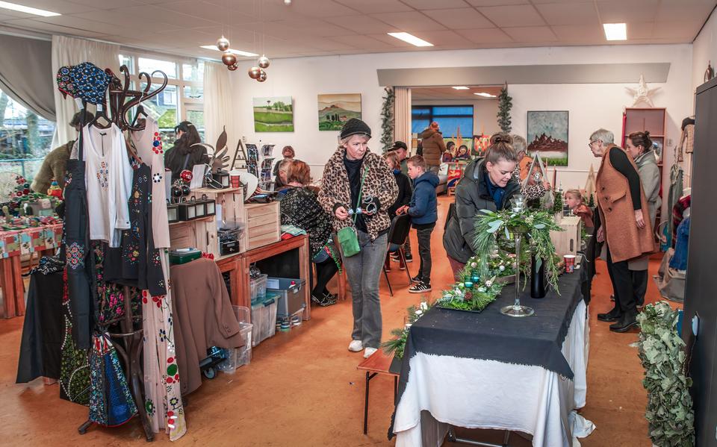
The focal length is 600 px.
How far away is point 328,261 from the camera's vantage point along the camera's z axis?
18.6ft

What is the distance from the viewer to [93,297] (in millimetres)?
3281

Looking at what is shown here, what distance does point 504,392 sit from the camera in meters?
2.41

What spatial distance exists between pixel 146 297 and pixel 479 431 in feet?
6.51

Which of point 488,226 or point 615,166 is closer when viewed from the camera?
point 488,226

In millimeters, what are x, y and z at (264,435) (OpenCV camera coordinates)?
(-526, 1182, 3334)

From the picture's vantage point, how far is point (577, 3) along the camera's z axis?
6184 mm

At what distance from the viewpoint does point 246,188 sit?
15.2ft

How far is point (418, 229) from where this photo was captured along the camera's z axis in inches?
247

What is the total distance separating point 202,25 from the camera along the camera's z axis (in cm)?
766

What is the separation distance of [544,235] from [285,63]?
29.9 feet

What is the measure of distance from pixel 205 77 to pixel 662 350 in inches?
407

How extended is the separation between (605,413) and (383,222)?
1.81 metres

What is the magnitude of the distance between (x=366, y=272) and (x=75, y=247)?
6.15 ft

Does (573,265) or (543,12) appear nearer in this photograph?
(573,265)

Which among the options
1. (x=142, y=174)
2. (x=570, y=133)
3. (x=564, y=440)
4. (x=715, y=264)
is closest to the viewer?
(x=715, y=264)

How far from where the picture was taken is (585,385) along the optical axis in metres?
3.40

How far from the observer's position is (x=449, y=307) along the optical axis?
268 centimetres

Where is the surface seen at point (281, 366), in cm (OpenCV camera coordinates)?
(-56, 103, 431)

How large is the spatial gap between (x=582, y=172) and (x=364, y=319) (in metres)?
6.36

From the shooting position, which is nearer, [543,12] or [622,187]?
[622,187]

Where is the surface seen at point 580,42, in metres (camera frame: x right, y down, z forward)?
(3.30, -2.68, 8.88)

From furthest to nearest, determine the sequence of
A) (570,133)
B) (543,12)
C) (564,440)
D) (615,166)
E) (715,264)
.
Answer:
(570,133) > (543,12) > (615,166) > (564,440) > (715,264)
